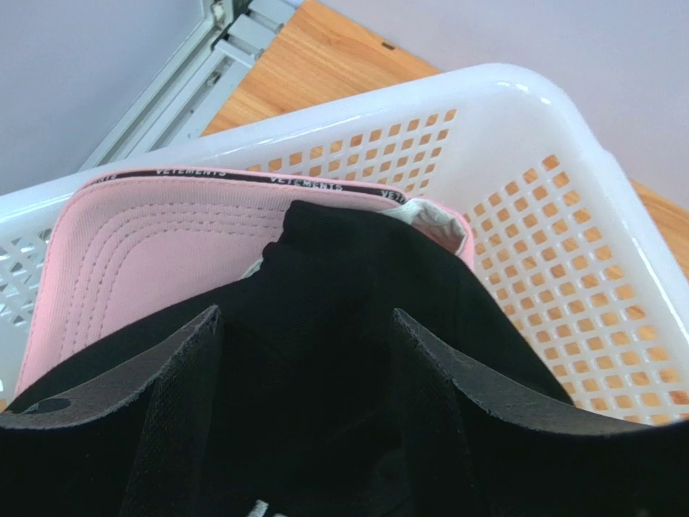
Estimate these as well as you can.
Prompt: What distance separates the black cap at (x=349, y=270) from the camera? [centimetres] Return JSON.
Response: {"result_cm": 15.3}

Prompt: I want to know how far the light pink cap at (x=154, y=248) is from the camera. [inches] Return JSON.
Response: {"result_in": 7.0}

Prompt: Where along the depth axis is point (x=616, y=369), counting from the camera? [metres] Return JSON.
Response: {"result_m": 0.246}

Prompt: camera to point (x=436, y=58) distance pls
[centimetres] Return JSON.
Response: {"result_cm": 35.6}

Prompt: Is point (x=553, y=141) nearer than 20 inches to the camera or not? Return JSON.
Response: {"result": true}

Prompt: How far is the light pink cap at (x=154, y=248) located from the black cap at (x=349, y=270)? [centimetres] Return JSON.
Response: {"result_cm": 8.1}

